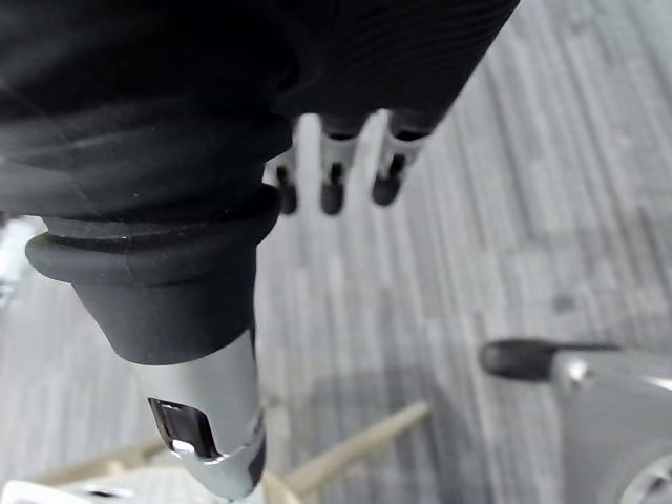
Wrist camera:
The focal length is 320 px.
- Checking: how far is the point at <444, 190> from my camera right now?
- 67.0cm
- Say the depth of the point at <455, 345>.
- 61.4cm
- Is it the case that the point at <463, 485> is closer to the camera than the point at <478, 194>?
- yes
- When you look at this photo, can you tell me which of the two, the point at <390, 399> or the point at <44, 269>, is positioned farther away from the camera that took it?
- the point at <390, 399>
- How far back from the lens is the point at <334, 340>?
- 70.4cm
